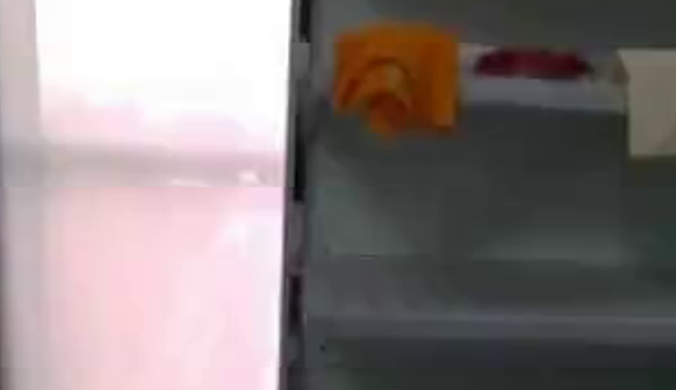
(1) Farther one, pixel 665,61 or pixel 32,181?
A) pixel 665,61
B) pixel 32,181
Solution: B
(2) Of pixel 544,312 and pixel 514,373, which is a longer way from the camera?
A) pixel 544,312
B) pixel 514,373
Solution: B
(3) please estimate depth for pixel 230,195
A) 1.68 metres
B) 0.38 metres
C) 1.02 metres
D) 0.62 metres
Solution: A
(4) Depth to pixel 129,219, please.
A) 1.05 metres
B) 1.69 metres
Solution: B
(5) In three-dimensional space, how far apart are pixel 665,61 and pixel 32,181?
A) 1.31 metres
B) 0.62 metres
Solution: A
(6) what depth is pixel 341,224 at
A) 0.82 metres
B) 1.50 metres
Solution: B
